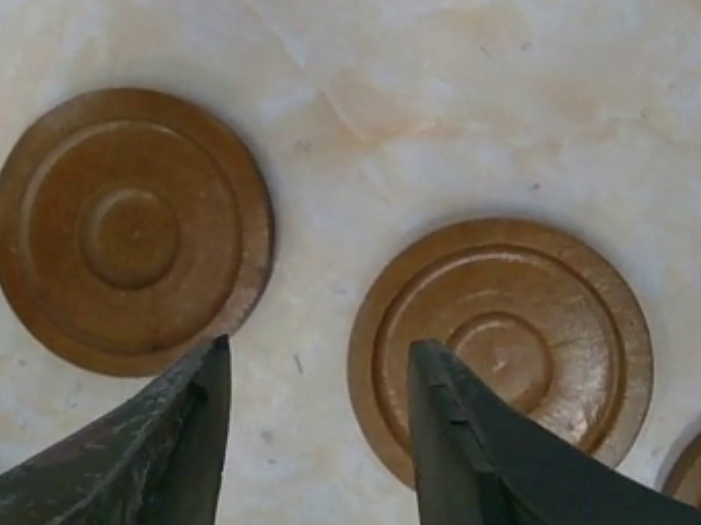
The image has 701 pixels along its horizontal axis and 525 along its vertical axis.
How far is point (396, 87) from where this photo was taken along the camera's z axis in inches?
11.69

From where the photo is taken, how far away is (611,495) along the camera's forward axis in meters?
0.076

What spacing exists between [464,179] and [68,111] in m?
0.151

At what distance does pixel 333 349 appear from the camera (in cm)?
30.8

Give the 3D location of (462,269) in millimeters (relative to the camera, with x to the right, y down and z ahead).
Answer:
(40, 2, 292)

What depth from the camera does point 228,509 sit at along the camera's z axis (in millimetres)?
317

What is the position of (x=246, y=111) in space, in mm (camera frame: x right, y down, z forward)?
(-39, -57, 302)

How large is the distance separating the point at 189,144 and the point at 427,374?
19.9cm

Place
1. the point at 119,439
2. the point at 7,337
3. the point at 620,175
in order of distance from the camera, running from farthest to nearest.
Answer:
1. the point at 7,337
2. the point at 620,175
3. the point at 119,439

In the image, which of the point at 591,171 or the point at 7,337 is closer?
the point at 591,171

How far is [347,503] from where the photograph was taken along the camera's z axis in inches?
12.31

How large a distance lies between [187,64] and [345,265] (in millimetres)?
97

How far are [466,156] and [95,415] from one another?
0.176 meters

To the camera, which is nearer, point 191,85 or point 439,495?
point 439,495

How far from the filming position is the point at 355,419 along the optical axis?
0.309 m

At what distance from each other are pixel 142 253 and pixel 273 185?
5.6 centimetres

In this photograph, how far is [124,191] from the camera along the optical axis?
0.303 meters

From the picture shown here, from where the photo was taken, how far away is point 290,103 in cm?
30.1

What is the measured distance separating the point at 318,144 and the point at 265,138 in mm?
20

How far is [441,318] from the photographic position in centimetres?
29.5

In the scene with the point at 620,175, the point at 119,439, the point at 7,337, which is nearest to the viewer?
the point at 119,439

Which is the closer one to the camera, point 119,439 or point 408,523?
point 119,439

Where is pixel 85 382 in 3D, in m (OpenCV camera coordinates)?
(-0.105, 0.047, 0.317)
